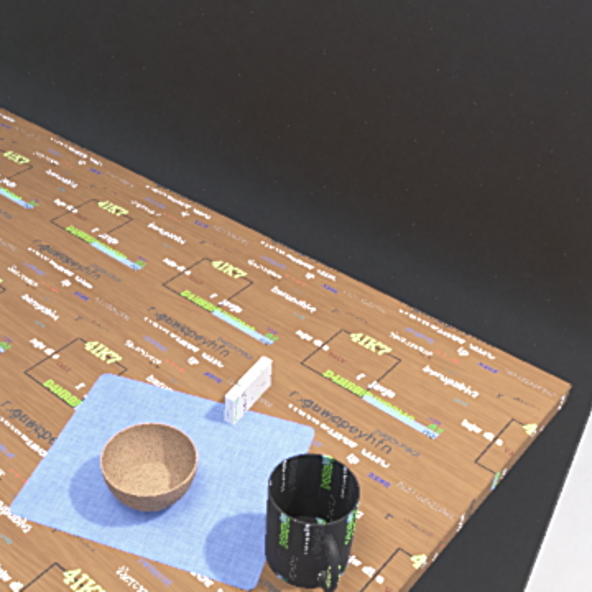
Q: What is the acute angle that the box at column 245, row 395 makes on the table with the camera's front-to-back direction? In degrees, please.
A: 27 degrees
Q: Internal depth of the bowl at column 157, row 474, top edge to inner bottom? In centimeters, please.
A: 4.1 cm
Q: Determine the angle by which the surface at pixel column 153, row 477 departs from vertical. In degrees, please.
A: 90 degrees
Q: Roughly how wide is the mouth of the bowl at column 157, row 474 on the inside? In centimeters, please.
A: 9.0 cm
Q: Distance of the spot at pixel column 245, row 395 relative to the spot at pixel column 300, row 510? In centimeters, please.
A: 15.1 cm
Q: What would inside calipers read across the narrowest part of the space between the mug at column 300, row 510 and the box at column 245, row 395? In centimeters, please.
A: 13.4 cm
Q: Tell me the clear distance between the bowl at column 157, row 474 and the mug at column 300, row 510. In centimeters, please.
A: 7.9 cm
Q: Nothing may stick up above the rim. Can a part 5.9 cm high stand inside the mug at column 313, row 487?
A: yes
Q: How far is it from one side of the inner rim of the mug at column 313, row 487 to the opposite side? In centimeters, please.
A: 7.7 cm
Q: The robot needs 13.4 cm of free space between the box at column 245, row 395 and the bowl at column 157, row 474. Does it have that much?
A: no
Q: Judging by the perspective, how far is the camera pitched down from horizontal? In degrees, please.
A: 37 degrees
